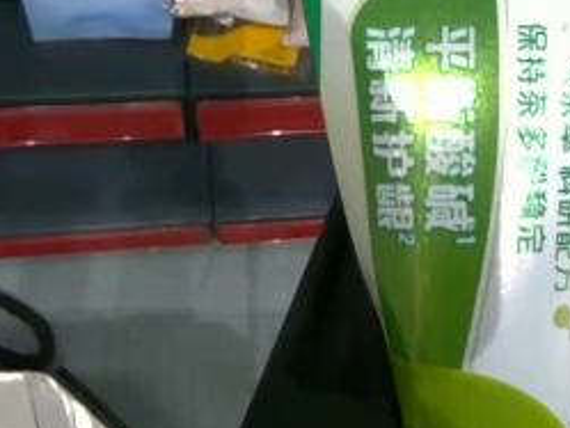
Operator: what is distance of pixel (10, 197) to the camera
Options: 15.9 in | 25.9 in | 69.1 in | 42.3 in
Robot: 42.3 in
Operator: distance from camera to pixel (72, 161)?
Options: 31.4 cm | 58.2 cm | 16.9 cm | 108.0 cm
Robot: 108.0 cm
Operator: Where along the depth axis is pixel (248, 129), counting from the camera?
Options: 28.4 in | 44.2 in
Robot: 28.4 in
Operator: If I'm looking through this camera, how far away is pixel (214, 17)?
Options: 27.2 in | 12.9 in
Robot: 27.2 in
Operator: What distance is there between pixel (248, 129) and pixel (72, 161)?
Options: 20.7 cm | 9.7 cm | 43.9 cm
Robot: 43.9 cm
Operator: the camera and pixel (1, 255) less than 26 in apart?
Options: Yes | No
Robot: No
